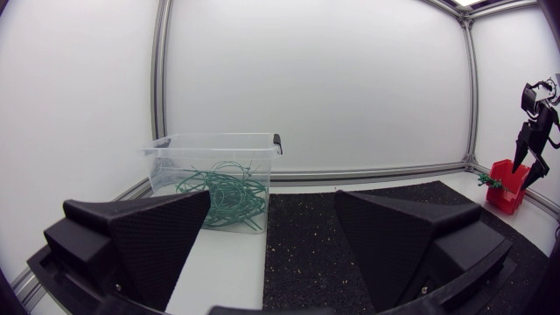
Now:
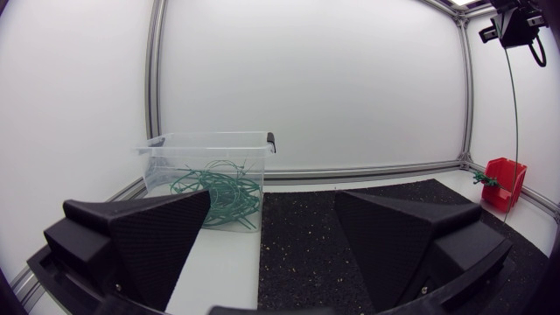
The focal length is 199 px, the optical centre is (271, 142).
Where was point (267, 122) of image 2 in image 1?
[272, 124]
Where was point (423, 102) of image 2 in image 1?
[429, 104]
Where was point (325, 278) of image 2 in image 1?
[330, 280]
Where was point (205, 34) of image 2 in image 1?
[210, 35]
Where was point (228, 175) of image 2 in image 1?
[234, 176]
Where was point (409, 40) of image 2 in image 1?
[414, 42]
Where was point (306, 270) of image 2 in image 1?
[311, 272]
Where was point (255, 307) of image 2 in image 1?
[259, 308]
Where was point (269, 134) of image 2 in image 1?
[276, 135]
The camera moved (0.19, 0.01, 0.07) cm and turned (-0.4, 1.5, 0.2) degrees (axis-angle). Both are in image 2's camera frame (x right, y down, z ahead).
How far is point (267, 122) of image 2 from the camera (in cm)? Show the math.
Same point in image 1: (272, 124)
Lens distortion: small
With the camera's turn undone = (272, 124) rotated by (0.4, -1.5, -0.2) degrees = (267, 123)
Shift in y = 123 - 122 = 1 px, too small to triangulate
Depth ≈ 61.1 cm
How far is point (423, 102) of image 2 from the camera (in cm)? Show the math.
Same point in image 1: (429, 104)
Lens distortion: too large to triangulate
Depth ≈ 60.5 cm
